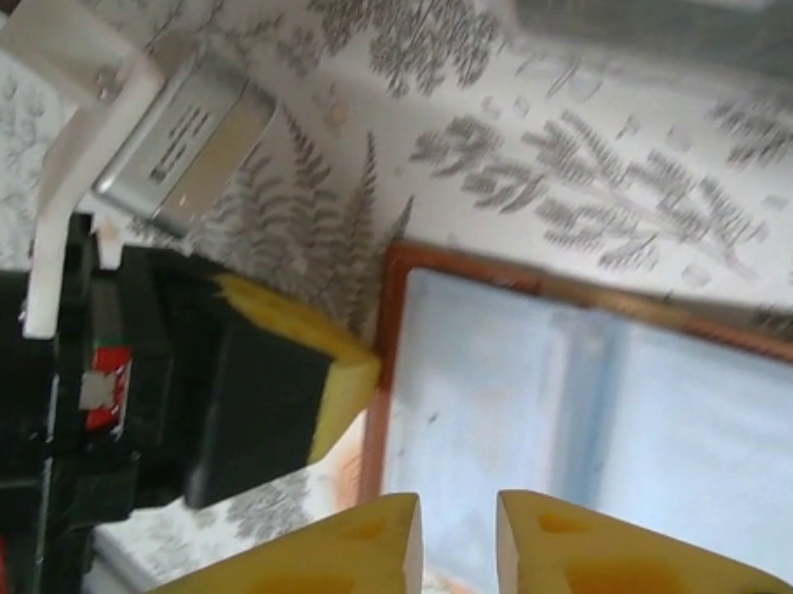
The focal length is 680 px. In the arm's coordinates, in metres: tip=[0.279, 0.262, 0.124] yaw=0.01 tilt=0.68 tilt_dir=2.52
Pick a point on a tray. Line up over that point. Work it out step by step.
Tray: at (708, 11)
Where the gripper would land: (670, 373)
Gap right in the image ≈ 0.016 m
Gap up in the image ≈ 0.086 m
Image right, in the arm's axes = (cos(yaw), sin(yaw)) = (cos(0.01), sin(0.01)) = (1.000, 0.010)
Image up, in the arm's axes = (-sin(yaw), cos(yaw)) = (-0.010, 1.000)
Move = gap right × image right + gap up × image up = 0.016 × (1.000, 0.010) + 0.086 × (-0.010, 1.000) = (0.015, 0.086) m
Goal = tip + move = (0.279, 0.262) + (0.015, 0.086) = (0.294, 0.348) m
Distance to move = √(0.015² + 0.086²) = 0.087 m
Lined up to begin with (within 0.02 m)? 0.087 ≥ 0.02, so no
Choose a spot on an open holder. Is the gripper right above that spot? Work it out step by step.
Open holder: at (638, 439)
Where the gripper would land: (670, 373)
Gap right in the image ≈ -0.008 m
Gap up in the image ≈ -0.019 m
Image right, in the arm's axes = (cos(yaw), sin(yaw)) = (cos(0.01), sin(0.01)) = (1.000, 0.010)
Image up, in the arm's axes = (-sin(yaw), cos(yaw)) = (-0.010, 1.000)
Move = gap right × image right + gap up × image up = -0.008 × (1.000, 0.010) + (-0.019) × (-0.010, 1.000) = (-0.008, -0.019) m
Goal = tip + move = (0.279, 0.262) + (-0.008, -0.019) = (0.271, 0.243) m
Distance to move = √((-0.008)² + (-0.019)²) = 0.021 m
Lined up (within 0.02 m)? 0.021 ≥ 0.02, so no
